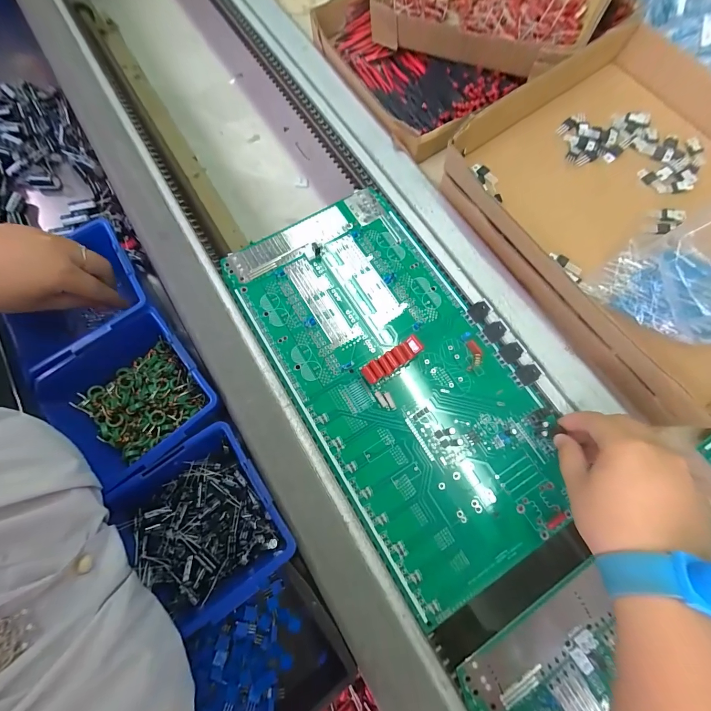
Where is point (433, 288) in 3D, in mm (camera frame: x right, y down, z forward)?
(77, -65, 321)

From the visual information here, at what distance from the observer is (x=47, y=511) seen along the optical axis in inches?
7.69

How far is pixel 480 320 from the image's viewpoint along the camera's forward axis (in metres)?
0.309

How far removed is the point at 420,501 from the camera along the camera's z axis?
0.874 feet

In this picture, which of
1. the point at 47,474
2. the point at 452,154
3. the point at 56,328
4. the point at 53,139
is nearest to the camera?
the point at 47,474

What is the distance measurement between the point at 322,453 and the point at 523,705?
223 mm

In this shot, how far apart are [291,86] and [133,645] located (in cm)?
56.0

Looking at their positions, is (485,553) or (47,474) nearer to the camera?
(47,474)

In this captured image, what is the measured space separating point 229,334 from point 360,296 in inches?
5.06

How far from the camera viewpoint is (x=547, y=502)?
0.266m

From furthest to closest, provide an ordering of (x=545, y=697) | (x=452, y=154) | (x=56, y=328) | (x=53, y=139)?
(x=53, y=139) > (x=56, y=328) > (x=452, y=154) > (x=545, y=697)

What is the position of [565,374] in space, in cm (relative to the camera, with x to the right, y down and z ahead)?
(18.3, 1.7, 28.6)

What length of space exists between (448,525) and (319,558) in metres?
0.103

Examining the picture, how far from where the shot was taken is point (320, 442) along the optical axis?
0.915 feet

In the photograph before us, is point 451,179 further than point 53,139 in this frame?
No

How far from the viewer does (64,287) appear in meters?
0.275

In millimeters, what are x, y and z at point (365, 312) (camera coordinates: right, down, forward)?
(10, -41, 317)

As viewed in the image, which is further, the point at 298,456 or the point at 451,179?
the point at 451,179

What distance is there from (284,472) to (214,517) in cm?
8.9

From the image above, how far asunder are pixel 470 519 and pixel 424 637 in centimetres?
8.7

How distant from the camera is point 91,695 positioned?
159 mm

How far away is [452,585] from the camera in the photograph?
0.817 feet

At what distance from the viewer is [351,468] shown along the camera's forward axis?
0.273 metres
